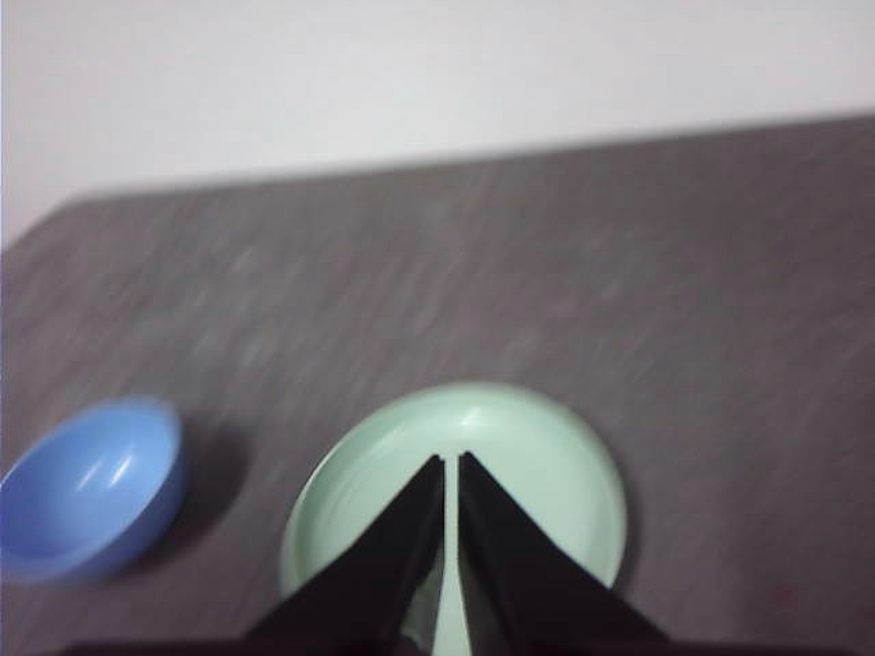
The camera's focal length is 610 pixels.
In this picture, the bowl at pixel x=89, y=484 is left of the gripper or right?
My answer: left.

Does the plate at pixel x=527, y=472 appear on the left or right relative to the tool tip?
That's right.

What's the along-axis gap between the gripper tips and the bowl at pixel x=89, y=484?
28.9 cm along the approach axis.

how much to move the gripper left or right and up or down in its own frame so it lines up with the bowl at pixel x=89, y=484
The sideways and vertical offset from the gripper's axis to the bowl at pixel x=89, y=484 is 27.1 cm to the left and 20.9 cm down.

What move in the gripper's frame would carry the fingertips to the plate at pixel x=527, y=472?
You'd move 5.1 cm to the right, 16.3 cm down and 23.7 cm forward.

